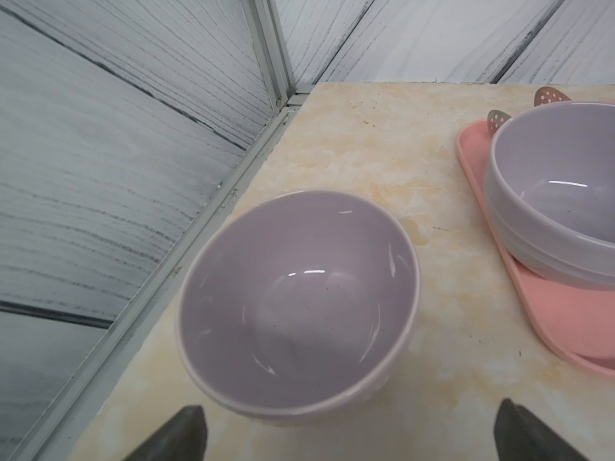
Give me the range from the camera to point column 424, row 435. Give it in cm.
approx. 14.1 cm

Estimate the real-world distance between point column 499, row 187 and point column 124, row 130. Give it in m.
approx. 0.296 m

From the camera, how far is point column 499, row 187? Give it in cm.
approx. 14.6 cm

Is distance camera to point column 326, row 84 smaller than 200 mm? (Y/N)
N

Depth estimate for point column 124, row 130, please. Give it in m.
approx. 0.289 m

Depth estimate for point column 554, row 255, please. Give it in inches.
approx. 5.2 in

